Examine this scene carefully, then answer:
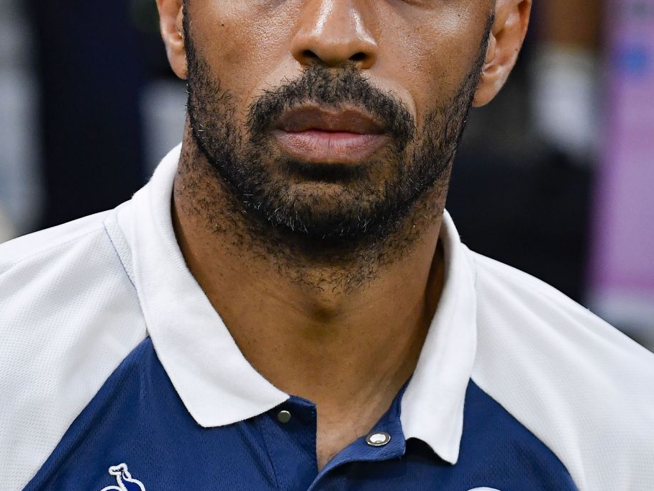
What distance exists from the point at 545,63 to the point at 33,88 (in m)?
2.30

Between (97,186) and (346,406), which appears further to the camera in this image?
(97,186)

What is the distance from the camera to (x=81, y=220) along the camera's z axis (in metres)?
4.13

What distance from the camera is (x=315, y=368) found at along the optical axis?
156 inches

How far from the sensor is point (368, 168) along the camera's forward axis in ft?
12.4

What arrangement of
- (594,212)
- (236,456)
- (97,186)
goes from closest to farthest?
1. (236,456)
2. (97,186)
3. (594,212)

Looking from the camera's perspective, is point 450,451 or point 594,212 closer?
point 450,451

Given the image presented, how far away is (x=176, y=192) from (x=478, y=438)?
50 centimetres

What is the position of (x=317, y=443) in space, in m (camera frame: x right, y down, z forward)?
(-0.01, 0.22, 3.81)

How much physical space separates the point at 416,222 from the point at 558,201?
4263 millimetres

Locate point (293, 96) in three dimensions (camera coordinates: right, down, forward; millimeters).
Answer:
(-36, -160, 3745)

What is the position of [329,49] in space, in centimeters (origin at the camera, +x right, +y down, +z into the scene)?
(0, -21, 373)

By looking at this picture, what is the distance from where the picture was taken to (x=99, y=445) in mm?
3620

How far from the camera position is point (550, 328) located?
4176 millimetres

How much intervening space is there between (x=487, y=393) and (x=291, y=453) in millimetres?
333

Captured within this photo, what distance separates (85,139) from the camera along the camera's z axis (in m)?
6.37

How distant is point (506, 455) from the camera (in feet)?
12.7

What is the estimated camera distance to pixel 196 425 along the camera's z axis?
3.70 meters

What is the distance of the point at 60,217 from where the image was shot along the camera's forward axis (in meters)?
6.41

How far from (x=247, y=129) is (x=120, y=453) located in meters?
0.41

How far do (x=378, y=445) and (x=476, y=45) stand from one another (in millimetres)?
568

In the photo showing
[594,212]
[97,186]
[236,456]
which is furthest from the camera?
[594,212]

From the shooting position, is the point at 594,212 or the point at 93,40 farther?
the point at 594,212
